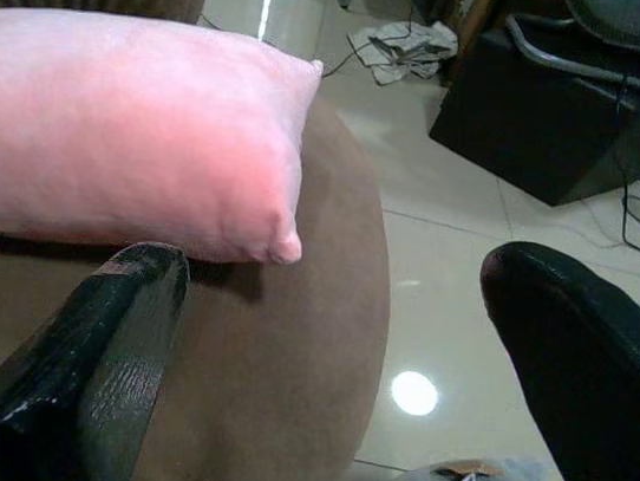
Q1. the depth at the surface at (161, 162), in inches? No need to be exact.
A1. 12 in

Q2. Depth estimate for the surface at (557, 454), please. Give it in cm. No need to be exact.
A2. 8 cm

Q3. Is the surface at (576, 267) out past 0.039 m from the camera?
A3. Yep

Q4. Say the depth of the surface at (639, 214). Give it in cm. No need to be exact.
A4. 138 cm

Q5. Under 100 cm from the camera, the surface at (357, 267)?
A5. Yep

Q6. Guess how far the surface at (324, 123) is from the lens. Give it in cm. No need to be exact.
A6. 64 cm

